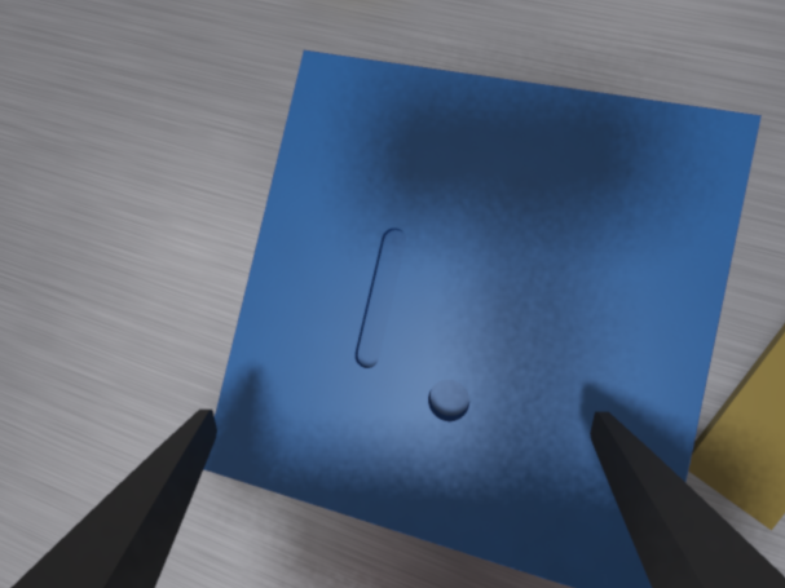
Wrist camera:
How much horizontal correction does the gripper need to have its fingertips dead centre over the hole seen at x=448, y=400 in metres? 0.01
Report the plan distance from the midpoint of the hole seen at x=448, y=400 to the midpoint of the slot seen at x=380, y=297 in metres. 0.04
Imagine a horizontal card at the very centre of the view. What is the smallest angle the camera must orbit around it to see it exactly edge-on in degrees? 81
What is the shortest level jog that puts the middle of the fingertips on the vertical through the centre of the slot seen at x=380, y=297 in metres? 0.03
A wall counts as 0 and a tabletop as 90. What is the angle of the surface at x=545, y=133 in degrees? 90
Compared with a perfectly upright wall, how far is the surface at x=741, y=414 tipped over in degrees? 90
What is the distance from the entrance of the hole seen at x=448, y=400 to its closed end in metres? 0.01
